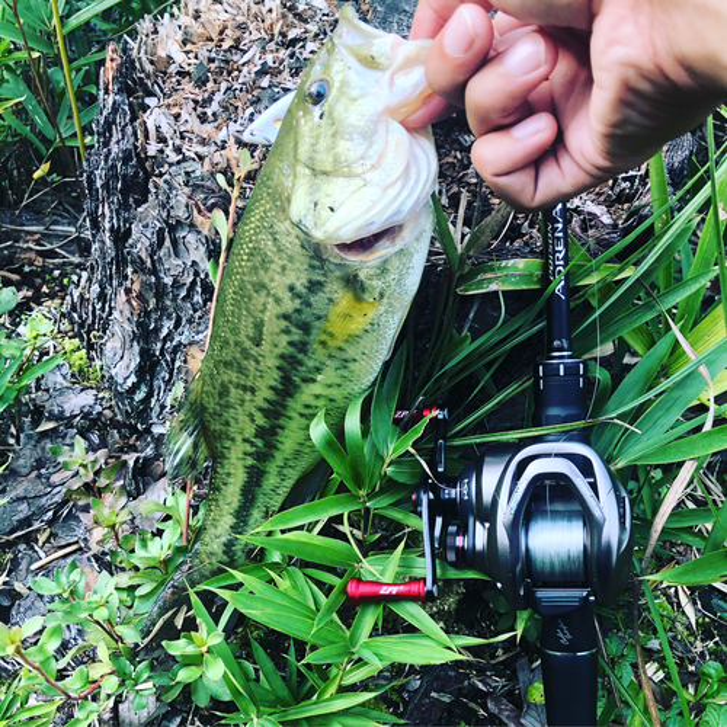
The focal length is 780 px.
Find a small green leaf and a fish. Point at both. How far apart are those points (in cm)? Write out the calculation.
Small green leaf: pixel (310, 548), depth ≈ 32.6 cm
Fish: pixel (308, 285), depth ≈ 31.5 cm
Difference in the image plane ≈ 10.8 cm
Depth difference = 32.6 − 31.5 = 1.1 cm
Total distance = √(difference in the image plane² + depth difference²) = √(10.8² + 1.1²) = 10.9 cm
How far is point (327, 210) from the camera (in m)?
0.297
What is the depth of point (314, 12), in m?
0.377
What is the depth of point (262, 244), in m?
0.317
